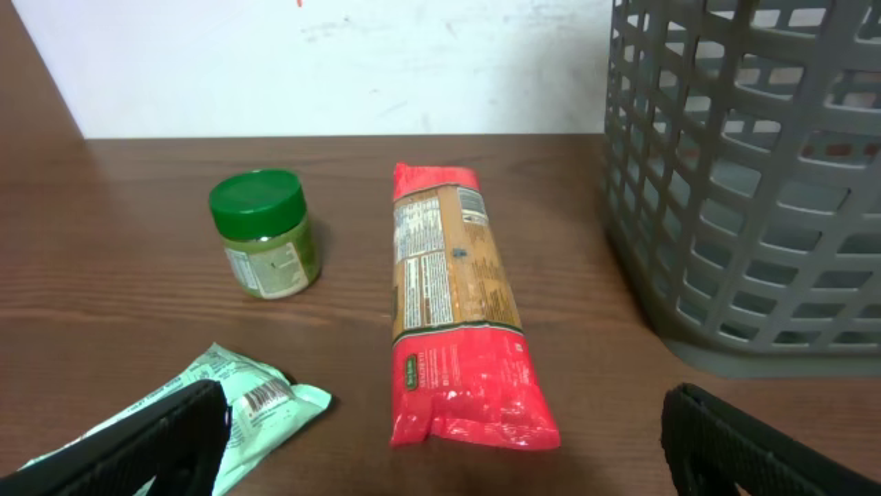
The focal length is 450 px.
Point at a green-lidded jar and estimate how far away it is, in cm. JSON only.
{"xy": [258, 200], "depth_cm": 31.8}
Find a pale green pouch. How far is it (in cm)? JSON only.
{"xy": [273, 405], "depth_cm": 24.0}
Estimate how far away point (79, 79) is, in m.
0.59
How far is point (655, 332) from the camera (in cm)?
31.6
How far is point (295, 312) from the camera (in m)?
0.34
